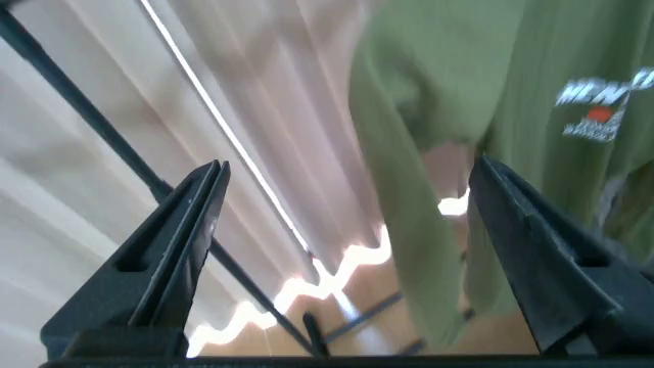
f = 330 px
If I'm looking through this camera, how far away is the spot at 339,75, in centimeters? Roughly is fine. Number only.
72
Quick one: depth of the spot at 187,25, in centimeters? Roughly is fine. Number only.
57
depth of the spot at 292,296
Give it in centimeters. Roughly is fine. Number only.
113
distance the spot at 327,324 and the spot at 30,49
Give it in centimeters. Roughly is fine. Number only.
104
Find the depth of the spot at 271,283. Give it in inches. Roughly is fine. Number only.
42
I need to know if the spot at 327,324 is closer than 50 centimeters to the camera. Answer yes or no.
no
